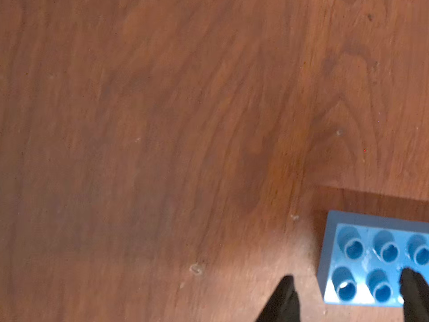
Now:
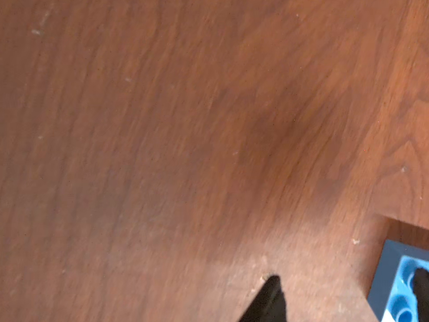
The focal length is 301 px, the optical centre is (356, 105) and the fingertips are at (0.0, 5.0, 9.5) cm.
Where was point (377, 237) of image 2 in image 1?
[318, 208]
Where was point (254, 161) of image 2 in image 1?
[160, 146]
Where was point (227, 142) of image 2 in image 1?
[125, 129]
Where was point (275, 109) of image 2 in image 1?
[176, 86]
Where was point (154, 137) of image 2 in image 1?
[40, 135]
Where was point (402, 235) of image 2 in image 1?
[347, 204]
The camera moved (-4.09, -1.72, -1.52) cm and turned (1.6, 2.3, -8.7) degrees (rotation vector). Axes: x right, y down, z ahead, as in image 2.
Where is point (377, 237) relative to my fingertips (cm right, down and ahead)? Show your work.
Match in image 1: (318, 208)
Lens distortion: small
With the camera's turn undone = (318, 208) rotated by (-1.6, -2.3, 8.7) degrees = (289, 210)
Disparity in x = 289 - 377 = -88 px
Pixels from centre = 289 - 356 = -67 px
Depth = (focal length × move right - pixels from centre × move ahead) / disparity = (301 × (-4.09) - (-67) × (-1.52)) / (-88) = (-1231.09 - 101.84) / (-88) = -1332.93 / (-88) = 15.1 cm
Right of the camera ≈ 1.0 cm
Down from the camera ≈ 6.2 cm
Offset = (right, down, depth) - fingertips = (1.0, 6.2, 15.1) - (0.0, 5.0, 9.5) = (1.0, 1.2, 5.6) cm
Would the fingertips close on that exact spot? no
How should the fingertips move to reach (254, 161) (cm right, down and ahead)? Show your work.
Match in image 1: (160, 146)
Lens distortion: small
With the camera's turn undone = (160, 146) rotated by (-1.6, -2.3, 8.7) degrees = (137, 124)
Disparity in x = 137 - 254 = -117 px
Pixels from centre = 137 - 356 = -219 px
Depth = (focal length × move right - pixels from centre × move ahead) / disparity = (301 × (-4.09) - (-219) × (-1.52)) / (-117) = (-1231.09 - 332.88) / (-117) = -1563.97 / (-117) = 13.4 cm
Right of the camera ≈ -4.5 cm
Down from the camera ≈ 2.3 cm
Offset = (right, down, depth) - fingertips = (-4.5, 2.3, 13.4) - (0.0, 5.0, 9.5) = (-4.5, -2.7, 3.9) cm
Would the fingertips close on that exact spot? no
